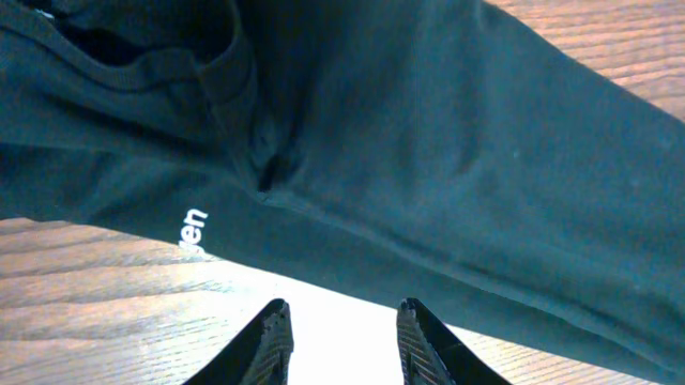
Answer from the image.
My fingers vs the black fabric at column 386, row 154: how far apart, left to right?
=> Right: 2.2 cm
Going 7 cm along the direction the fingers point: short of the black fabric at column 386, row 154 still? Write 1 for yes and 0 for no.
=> 1
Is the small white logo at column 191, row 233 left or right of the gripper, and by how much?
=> Left: 7.4 cm
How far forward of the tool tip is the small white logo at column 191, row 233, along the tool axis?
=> 7.1 cm
